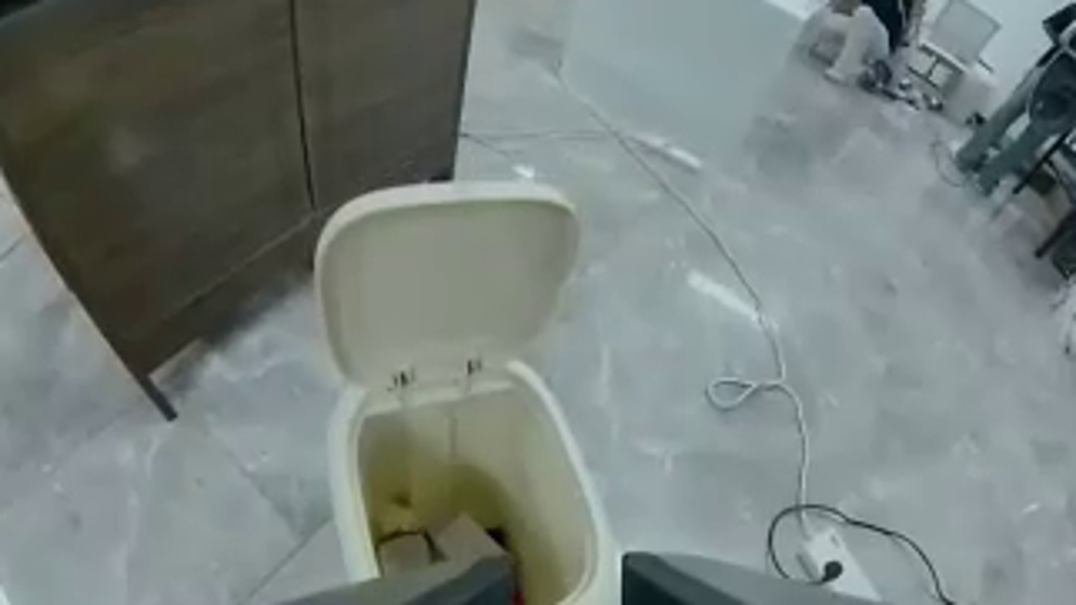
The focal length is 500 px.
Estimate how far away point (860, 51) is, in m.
2.730
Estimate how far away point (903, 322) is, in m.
1.402
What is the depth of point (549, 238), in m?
0.356
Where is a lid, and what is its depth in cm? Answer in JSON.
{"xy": [432, 279], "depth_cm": 35.4}
